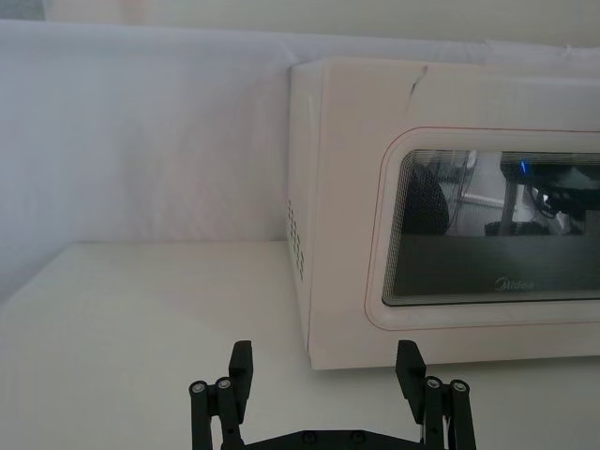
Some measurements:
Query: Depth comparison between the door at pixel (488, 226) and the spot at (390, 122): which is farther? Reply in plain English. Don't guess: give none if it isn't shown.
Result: The door at pixel (488, 226).
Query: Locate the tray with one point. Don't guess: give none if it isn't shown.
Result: none
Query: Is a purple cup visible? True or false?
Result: False
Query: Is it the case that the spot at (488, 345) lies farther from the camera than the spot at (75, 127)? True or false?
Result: False
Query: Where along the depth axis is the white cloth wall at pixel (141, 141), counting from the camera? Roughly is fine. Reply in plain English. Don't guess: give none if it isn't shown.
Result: The depth is 50 cm.
